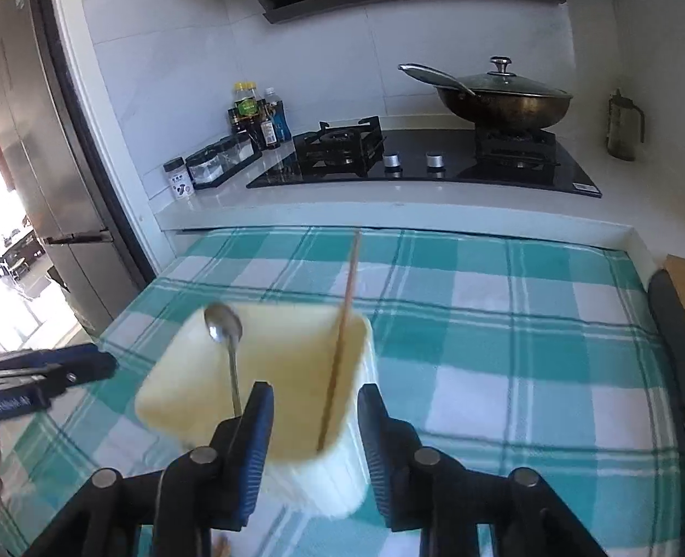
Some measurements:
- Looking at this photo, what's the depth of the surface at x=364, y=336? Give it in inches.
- Approximately 8.9 in.
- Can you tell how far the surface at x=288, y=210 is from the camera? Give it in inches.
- I'd estimate 24.4 in.
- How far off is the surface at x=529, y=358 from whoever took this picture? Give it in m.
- I'd say 0.320 m.
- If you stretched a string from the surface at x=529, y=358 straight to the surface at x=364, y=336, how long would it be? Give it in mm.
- The distance is about 218 mm.
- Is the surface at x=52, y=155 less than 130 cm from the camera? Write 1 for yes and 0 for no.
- 1
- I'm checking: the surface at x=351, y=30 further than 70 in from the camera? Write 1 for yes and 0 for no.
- 0
